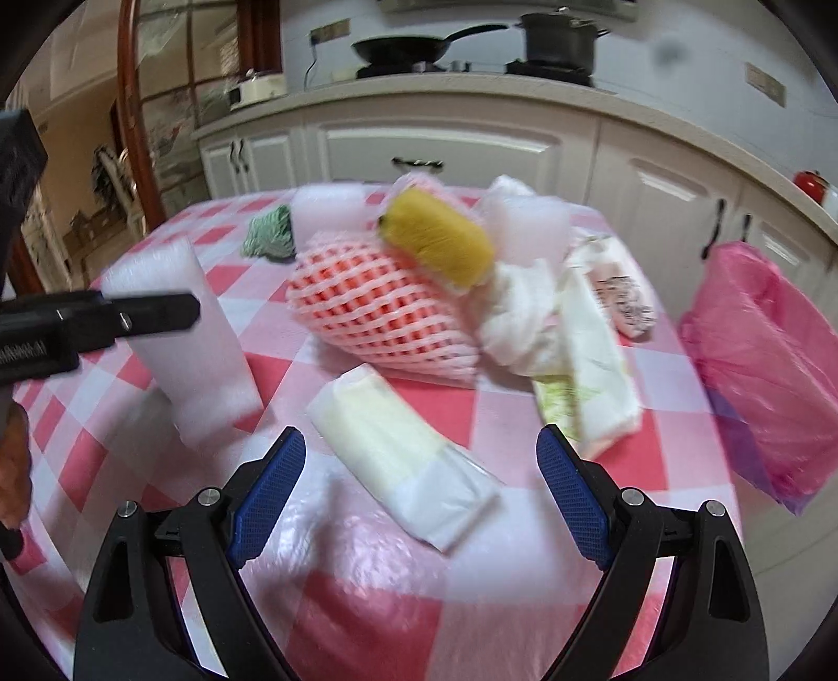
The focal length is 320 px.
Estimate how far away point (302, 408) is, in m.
0.169
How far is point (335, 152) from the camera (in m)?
0.723
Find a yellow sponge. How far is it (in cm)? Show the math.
Pixel: (417, 223)
Edges: (389, 205), (488, 269)
Size in the image = √((488 - 389)² + (269 - 205)²) = 118 px
Actual size ≈ 5.4 cm
Depth = focal length · actual size / size in the image = 320 · 5.4 / 118 = 14.6 cm
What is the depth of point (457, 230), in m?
0.134
